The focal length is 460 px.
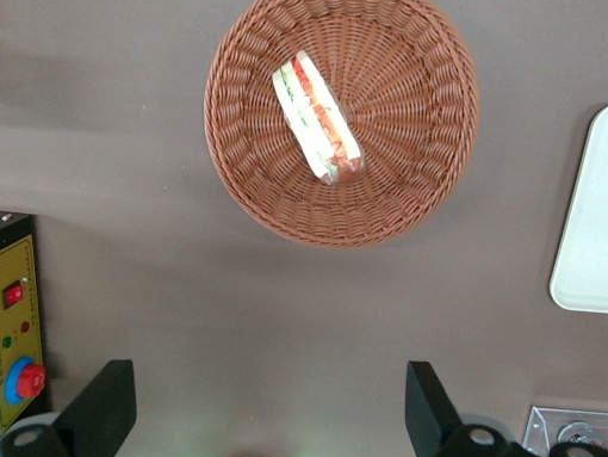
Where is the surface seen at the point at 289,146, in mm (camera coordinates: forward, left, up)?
(546, 17, 97)

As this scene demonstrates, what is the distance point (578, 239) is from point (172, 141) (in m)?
0.522

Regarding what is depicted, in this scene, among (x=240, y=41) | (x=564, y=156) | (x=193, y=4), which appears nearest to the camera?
(x=240, y=41)

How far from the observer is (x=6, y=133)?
567 millimetres

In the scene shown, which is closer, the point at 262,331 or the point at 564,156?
the point at 564,156

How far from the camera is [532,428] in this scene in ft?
2.184

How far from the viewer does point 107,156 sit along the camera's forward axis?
57.2 centimetres

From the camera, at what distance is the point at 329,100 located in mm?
459

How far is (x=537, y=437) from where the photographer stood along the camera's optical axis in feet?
2.196

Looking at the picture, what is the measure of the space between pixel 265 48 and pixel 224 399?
18.95 inches

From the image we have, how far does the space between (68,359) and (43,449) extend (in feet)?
2.100

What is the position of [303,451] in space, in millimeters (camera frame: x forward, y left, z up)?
(696, 1, -334)

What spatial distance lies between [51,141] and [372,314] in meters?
0.464

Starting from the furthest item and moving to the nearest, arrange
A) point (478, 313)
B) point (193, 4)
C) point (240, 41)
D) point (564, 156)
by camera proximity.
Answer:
point (478, 313), point (564, 156), point (193, 4), point (240, 41)

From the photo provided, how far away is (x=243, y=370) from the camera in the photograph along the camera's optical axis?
658mm

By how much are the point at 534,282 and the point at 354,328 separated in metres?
0.244

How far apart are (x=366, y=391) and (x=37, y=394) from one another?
0.445 meters

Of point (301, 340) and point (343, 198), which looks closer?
point (343, 198)

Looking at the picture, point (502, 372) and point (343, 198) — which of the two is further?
point (502, 372)

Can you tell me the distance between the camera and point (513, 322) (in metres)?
0.619

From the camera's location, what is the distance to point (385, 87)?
1.700ft

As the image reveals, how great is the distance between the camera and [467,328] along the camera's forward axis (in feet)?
2.048

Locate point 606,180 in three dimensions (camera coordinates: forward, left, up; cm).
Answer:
(55.5, -36.8, 5.8)
